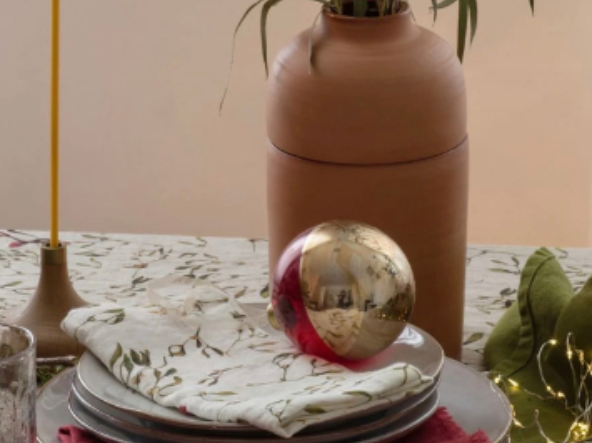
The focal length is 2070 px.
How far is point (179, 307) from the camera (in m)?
1.264
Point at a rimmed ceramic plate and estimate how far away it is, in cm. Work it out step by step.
Location: (452, 393)
Edges: (39, 423), (509, 403)
Apparent size = √((509 − 39)² + (423 − 403)²) = 470 px
Actual size ≈ 28.4 cm
Distance = focal length × actual size / apparent size = 2070 × 28.4 / 470 = 125.1 cm
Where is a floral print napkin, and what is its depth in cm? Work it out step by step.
Location: (229, 363)
Edges: (65, 320), (426, 387)
Apparent size = √((426 − 65)² + (387 − 320)²) = 367 px
Actual size ≈ 21.3 cm
Distance = focal length × actual size / apparent size = 2070 × 21.3 / 367 = 120.1 cm
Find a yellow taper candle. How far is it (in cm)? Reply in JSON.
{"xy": [55, 79], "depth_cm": 134.2}
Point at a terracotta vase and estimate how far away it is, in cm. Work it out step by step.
Location: (377, 149)
Edges: (324, 12), (457, 355)
Apparent size = √((457 − 324)² + (355 − 12)²) = 368 px
Actual size ≈ 24.0 cm
Distance = focal length × actual size / apparent size = 2070 × 24.0 / 368 = 135.0 cm
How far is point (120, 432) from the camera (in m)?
1.181
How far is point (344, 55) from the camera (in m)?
1.343
